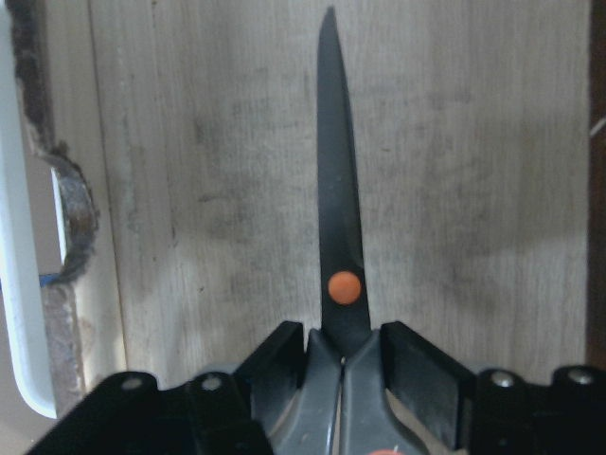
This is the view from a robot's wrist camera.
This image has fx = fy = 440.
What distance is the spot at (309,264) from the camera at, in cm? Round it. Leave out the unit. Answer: 20
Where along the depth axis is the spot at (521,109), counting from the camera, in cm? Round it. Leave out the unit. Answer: 19
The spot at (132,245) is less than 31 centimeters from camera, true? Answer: Yes
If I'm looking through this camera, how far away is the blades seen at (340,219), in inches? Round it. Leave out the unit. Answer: 6
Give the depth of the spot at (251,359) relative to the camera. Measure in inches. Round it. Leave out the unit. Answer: 5
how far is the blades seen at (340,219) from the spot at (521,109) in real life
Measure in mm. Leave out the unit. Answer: 108
